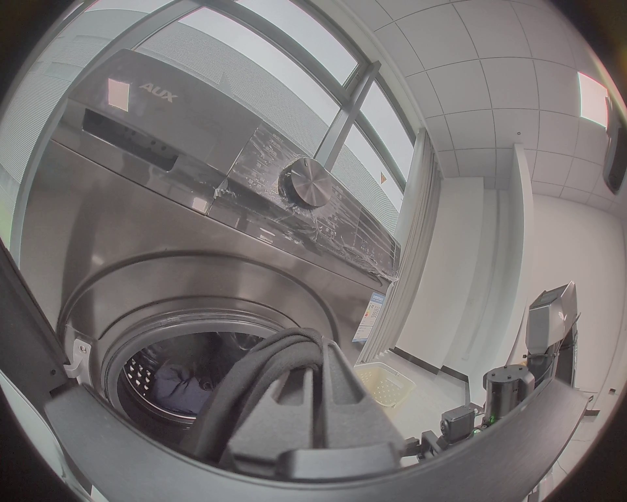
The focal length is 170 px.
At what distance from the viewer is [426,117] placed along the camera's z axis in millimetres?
1518

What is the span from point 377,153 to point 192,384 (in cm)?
195.5

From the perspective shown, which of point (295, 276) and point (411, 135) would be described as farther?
point (411, 135)

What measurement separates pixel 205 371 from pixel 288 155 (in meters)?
0.49

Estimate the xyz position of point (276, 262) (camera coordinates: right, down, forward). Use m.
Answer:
(-0.042, 0.014, 0.188)

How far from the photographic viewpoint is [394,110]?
1.50 metres

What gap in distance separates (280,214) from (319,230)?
0.05 metres

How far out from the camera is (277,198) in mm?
167

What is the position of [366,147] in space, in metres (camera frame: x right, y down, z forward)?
(0.487, -0.945, 1.370)

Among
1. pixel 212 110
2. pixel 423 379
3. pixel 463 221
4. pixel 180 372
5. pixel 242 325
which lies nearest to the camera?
pixel 212 110

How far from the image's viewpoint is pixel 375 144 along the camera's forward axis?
1.40 metres

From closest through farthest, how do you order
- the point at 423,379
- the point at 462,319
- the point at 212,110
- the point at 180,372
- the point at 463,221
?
1. the point at 212,110
2. the point at 180,372
3. the point at 423,379
4. the point at 462,319
5. the point at 463,221

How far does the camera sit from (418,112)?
4.928 feet

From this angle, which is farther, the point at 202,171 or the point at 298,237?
the point at 298,237

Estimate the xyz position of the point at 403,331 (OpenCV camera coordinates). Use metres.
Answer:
(1.282, 1.169, 2.106)

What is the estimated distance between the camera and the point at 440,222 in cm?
222.1

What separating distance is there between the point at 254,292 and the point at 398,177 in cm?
206.8

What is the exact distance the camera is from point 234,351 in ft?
1.29

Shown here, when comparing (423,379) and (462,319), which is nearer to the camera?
(423,379)

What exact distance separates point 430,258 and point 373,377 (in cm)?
205.3

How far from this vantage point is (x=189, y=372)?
0.29 metres

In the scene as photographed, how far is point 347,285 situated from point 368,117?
66.67 inches

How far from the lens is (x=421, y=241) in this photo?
6.292 feet
